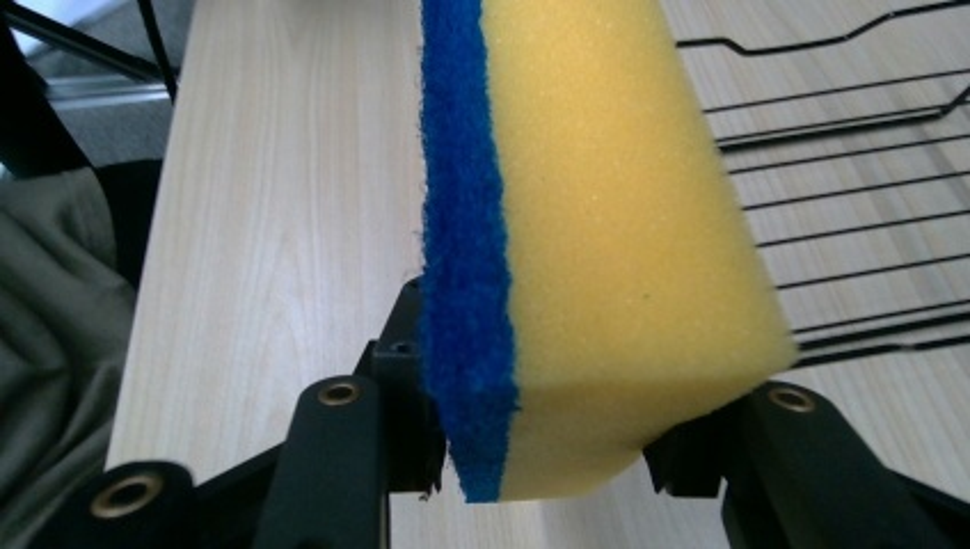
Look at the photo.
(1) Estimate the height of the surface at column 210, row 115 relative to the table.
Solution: ~0 mm.
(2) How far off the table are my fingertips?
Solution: ~104 mm.
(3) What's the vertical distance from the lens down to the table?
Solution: ~208 mm.
